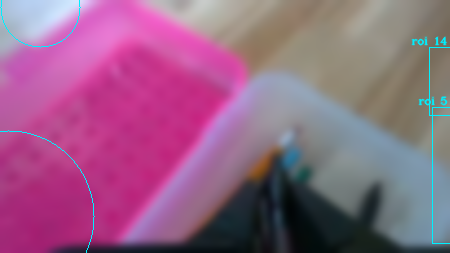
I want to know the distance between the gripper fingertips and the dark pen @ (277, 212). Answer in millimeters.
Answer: approx. 22 millimetres
